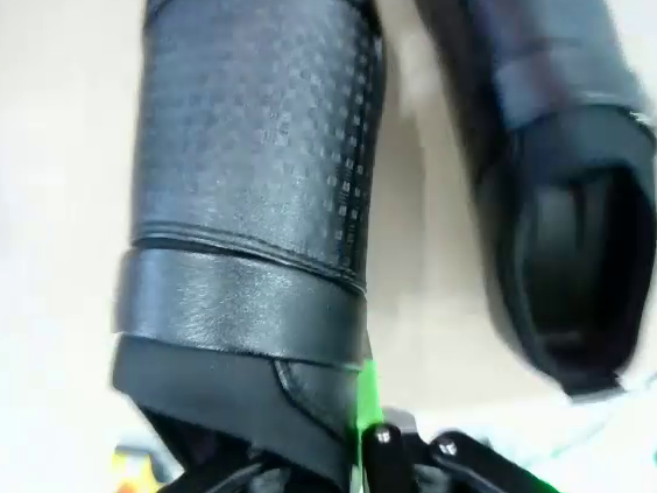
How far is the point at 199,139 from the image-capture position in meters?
0.090

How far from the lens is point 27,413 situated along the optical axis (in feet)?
1.147

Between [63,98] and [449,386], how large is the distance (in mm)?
308

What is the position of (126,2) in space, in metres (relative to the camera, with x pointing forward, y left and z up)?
(0.183, 0.109, 0.132)

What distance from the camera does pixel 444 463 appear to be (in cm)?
8.8

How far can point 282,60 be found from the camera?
91mm

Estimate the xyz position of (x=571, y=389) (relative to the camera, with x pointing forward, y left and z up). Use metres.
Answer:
(0.136, -0.093, -0.054)

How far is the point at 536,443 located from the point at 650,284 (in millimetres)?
423

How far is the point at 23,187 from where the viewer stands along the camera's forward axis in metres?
0.236

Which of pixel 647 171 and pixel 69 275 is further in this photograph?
pixel 69 275

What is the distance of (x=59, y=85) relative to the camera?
0.672ft

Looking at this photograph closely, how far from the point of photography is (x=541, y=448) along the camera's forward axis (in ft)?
1.487

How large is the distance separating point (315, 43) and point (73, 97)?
0.191 m

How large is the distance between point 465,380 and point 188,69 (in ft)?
0.816

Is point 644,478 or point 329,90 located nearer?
point 329,90

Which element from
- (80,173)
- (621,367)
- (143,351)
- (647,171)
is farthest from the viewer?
(80,173)

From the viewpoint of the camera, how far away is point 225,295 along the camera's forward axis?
0.083 meters
